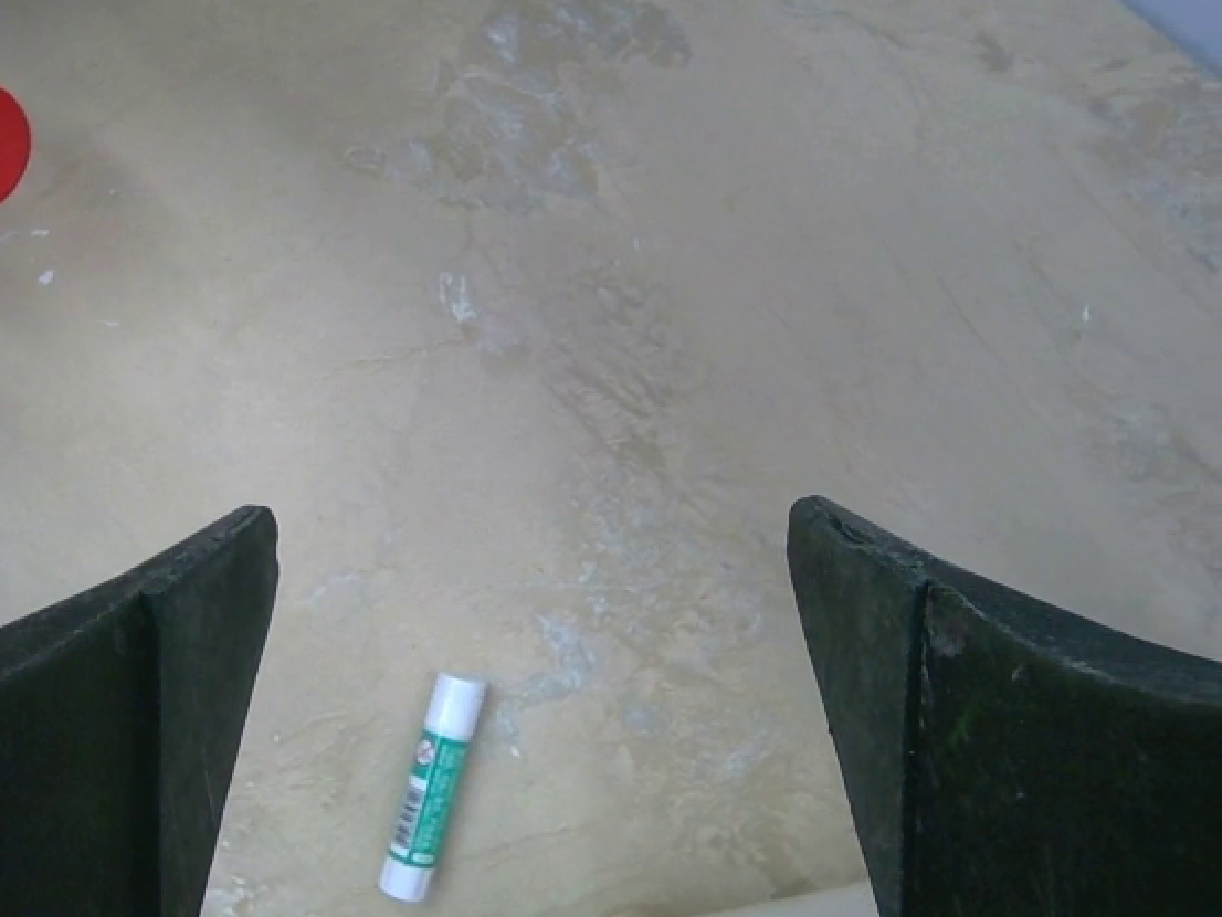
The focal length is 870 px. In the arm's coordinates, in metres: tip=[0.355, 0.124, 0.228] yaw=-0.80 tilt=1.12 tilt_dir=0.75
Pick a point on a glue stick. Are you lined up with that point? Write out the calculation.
Glue stick: pixel (414, 851)
Going straight down, the gripper lands at: (509, 578)
Offset right in the picture ≈ -0.036 m
Offset up in the picture ≈ -0.102 m
Picture right, in the arm's axes = (cos(yaw), sin(yaw)) = (cos(-0.80), sin(-0.80)) = (0.697, -0.717)
Picture up, in the arm's axes = (-sin(yaw), cos(yaw)) = (0.717, 0.697)
Move = offset right × picture right + offset up × picture up = -0.036 × (0.697, -0.717) + (-0.102) × (0.717, 0.697) = (-0.098, -0.045) m
Goal = tip + move = (0.355, 0.124) + (-0.098, -0.045) = (0.257, 0.079) m
Length of the move = √((-0.098)² + (-0.045)²) = 0.108 m
Lined up (within 0.02 m)? 0.108 ≥ 0.02, so no
